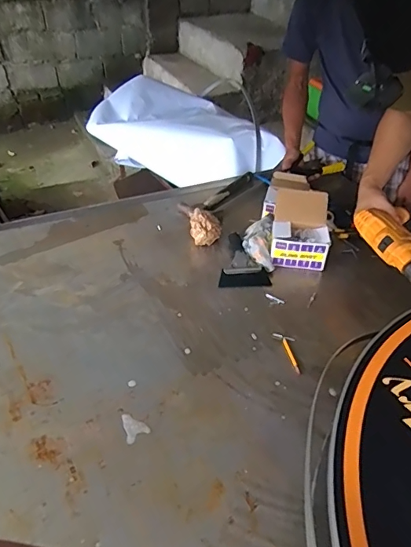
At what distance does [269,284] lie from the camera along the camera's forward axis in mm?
1056

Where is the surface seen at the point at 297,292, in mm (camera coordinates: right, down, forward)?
(213, 43, 1041)

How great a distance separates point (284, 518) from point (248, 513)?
0.053 meters

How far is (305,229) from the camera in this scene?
109.5cm

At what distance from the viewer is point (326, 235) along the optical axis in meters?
1.077

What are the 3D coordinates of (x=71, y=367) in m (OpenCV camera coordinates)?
(-0.257, 0.179, 0.849)

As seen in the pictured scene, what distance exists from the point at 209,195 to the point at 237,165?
1.018ft

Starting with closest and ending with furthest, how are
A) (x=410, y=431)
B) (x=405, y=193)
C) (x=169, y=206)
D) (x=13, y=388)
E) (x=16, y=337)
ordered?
(x=410, y=431)
(x=13, y=388)
(x=16, y=337)
(x=169, y=206)
(x=405, y=193)

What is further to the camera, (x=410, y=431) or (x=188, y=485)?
(x=188, y=485)

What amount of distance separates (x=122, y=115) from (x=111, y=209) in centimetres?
81.8

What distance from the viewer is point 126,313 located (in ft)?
3.180

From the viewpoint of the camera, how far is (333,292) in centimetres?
107.6

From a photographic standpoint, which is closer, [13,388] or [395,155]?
[13,388]

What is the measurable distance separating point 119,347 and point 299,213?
1.832 ft

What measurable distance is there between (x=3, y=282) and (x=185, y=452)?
1.975 ft

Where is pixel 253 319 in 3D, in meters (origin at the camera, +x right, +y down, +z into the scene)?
(0.103, 0.097, 0.963)

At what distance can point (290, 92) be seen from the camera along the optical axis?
145.6 centimetres

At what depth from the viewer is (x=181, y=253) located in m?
1.130

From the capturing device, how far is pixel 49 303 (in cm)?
98.7

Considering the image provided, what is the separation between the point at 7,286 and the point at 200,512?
2.173 feet

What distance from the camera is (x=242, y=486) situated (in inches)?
27.45

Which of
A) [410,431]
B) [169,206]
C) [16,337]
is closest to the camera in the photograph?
[410,431]

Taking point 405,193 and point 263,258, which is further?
point 405,193
